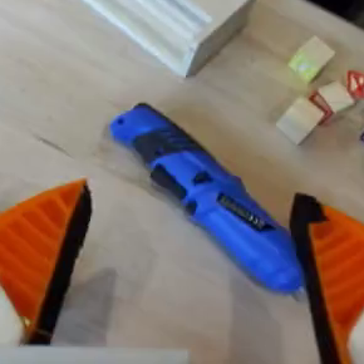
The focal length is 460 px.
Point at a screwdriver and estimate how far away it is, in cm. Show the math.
Location: (214, 204)
Opposite edges: (192, 218), (235, 176)
Size in the image = √((235 − 192)² + (218 − 176)²) = 60 px
Physical size ≈ 4.9 cm
Depth = focal length × physical size ÷ size in the image = 460 × 4.9 ÷ 60 = 37.6 cm
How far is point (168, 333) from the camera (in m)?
0.353
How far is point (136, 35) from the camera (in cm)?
45.4
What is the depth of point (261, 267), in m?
0.352
